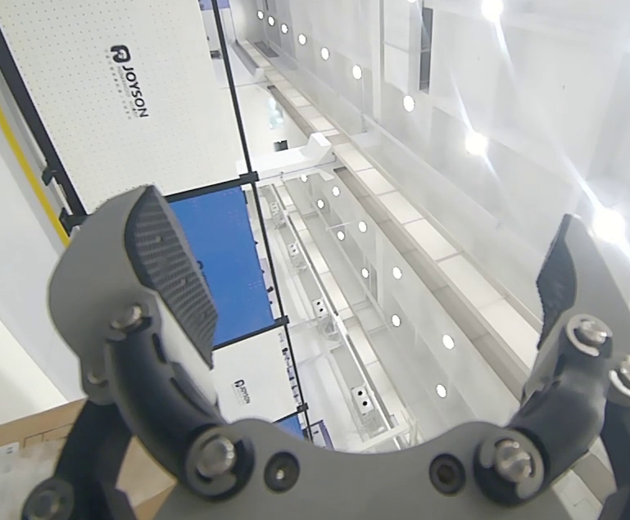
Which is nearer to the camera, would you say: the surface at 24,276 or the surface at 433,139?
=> The surface at 24,276.
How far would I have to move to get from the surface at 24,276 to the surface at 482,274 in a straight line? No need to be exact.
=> About 513 cm.
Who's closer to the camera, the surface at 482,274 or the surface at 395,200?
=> The surface at 482,274.
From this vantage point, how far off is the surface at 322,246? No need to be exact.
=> About 831 cm.
